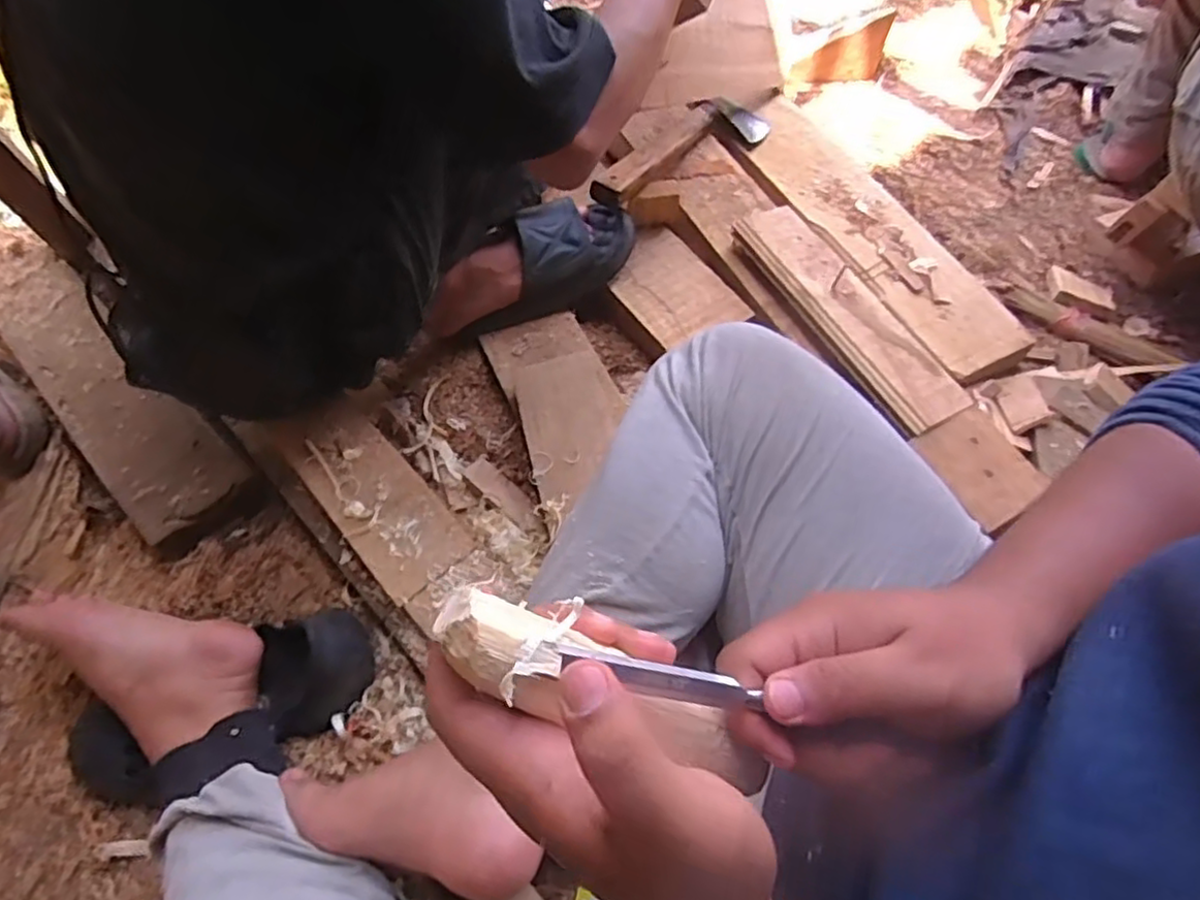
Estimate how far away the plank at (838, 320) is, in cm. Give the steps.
Opposite edges: (749, 213), (945, 421)
Real size ≈ 32.2 cm
Apparent size = sqrt((945 - 749)^2 + (421 - 213)^2) = 286 px
Focal length ≈ 690 px
Distance from the camera = focal length * real size / apparent size = 690 * 32.2 / 286 = 77.7 cm
